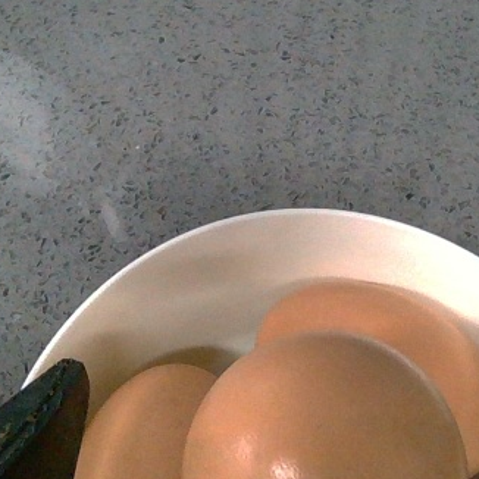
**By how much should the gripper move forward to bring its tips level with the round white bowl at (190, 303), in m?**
around 0.032 m

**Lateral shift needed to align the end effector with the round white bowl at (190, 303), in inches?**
left: 1.0 in

